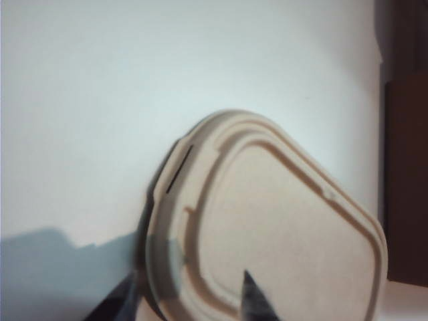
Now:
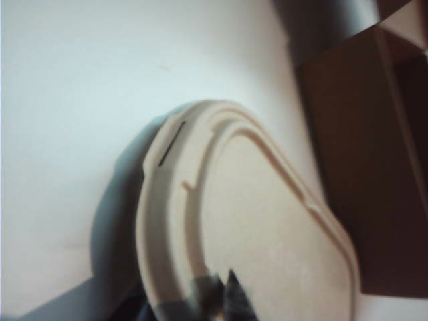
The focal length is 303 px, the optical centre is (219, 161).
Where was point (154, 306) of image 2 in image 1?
on the gripper
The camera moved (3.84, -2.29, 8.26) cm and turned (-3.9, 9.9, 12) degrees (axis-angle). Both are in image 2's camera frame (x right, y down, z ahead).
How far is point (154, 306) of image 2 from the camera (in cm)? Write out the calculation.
Same point in image 1: it moves with the camera, so can't triangulate
Depth ≈ 9.2 cm
